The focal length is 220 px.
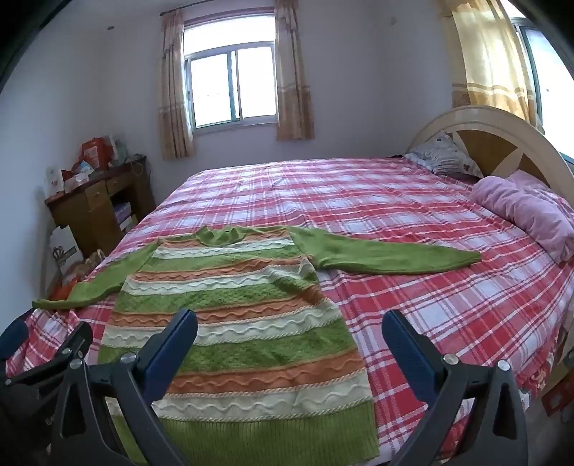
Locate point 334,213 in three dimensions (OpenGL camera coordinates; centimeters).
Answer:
(13.5, 9.8, -64.9)

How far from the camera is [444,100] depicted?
1.22 m

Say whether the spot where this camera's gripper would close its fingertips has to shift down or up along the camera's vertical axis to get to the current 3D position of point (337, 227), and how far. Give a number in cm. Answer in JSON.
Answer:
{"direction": "up", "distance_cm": 8.7}

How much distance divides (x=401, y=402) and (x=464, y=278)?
289 mm

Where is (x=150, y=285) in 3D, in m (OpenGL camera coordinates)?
(-0.290, -0.081, -0.389)

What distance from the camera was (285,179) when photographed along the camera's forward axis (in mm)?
1017

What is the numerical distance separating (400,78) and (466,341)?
2655 millimetres

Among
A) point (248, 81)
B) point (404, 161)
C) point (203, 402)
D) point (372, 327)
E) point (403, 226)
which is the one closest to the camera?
point (203, 402)

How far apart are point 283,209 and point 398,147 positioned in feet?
7.34

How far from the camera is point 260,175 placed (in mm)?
1155

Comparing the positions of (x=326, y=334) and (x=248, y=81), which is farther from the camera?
(x=248, y=81)

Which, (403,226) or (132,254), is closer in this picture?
(132,254)

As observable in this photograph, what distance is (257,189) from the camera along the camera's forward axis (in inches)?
36.23

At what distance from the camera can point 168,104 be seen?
5.552 feet

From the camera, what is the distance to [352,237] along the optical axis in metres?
0.52

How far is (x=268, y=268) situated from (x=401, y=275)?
25.8 centimetres

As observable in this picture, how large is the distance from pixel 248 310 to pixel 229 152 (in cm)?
222.7

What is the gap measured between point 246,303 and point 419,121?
90.43 inches

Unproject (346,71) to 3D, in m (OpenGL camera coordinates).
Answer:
(0.612, 1.893, -1.775)

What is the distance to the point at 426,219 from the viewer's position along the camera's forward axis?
58.4 centimetres

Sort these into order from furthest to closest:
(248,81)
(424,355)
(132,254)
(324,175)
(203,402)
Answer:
1. (248,81)
2. (324,175)
3. (132,254)
4. (203,402)
5. (424,355)

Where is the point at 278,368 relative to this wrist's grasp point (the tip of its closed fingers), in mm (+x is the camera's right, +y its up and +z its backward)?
(-15, -121, -124)

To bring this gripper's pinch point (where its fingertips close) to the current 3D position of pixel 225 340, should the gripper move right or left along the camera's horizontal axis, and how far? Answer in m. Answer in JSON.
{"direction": "left", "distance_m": 0.093}

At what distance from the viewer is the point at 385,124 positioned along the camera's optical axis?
210.1cm

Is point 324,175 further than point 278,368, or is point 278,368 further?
point 324,175

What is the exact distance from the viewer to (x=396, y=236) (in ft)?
1.70

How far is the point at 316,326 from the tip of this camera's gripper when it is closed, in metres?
0.19
